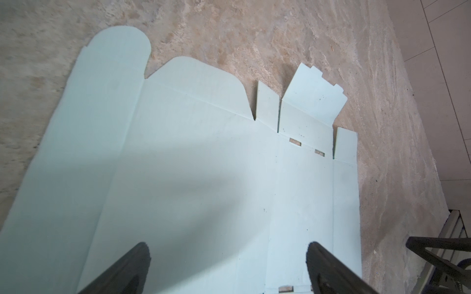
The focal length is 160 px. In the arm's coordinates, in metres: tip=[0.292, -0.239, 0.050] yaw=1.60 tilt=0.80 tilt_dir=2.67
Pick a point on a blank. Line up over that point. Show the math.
Blank: pixel (204, 165)
Where the gripper would land: (200, 235)
Gap right in the image: about 0.001 m
Gap up in the image: about 0.053 m
Image right, in the arm's axes = (cos(yaw), sin(yaw)) = (cos(1.60), sin(1.60)) = (-0.029, 1.000)
Image up, in the arm's axes = (-sin(yaw), cos(yaw)) = (-1.000, -0.029)
Move = gap right * image right + gap up * image up = 0.001 * (-0.029, 1.000) + 0.053 * (-1.000, -0.029) = (-0.053, -0.001) m
Goal = tip + move = (0.292, -0.239) + (-0.053, -0.001) = (0.239, -0.240) m
Distance to move = sqrt((-0.053)^2 + (-0.001)^2) = 0.053 m
Lined up already (within 0.02 m)? 0.053 >= 0.02, so no
